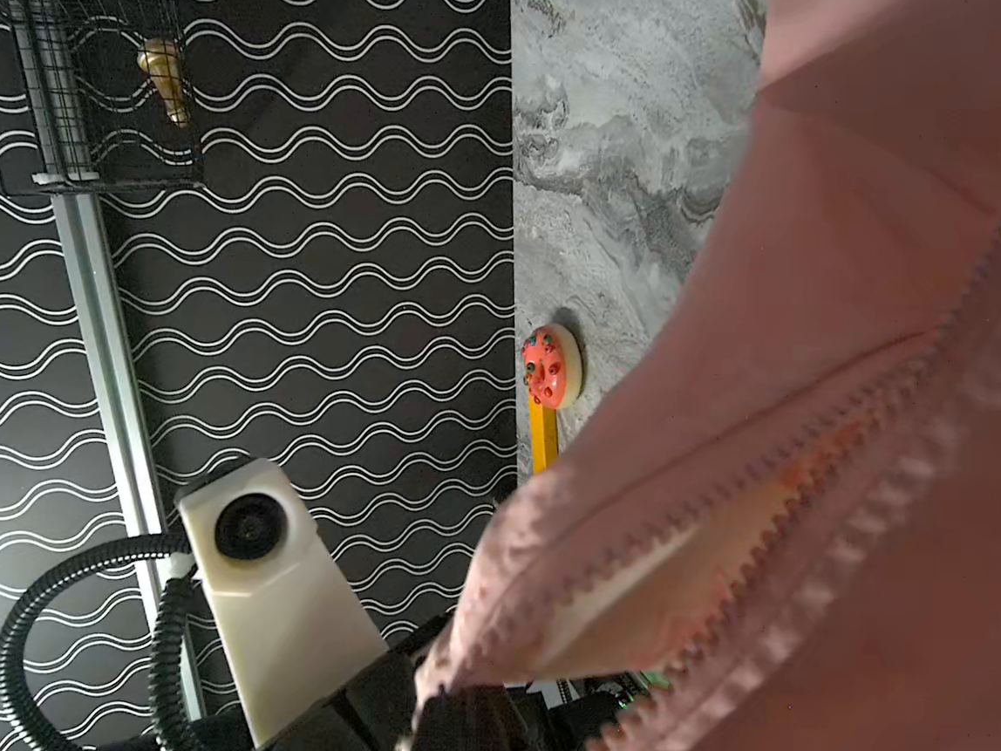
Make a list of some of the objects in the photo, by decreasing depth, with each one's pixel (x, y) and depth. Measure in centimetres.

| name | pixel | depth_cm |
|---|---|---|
| red cream round object | [553, 372] | 48.4 |
| gold figurine | [160, 58] | 38.4 |

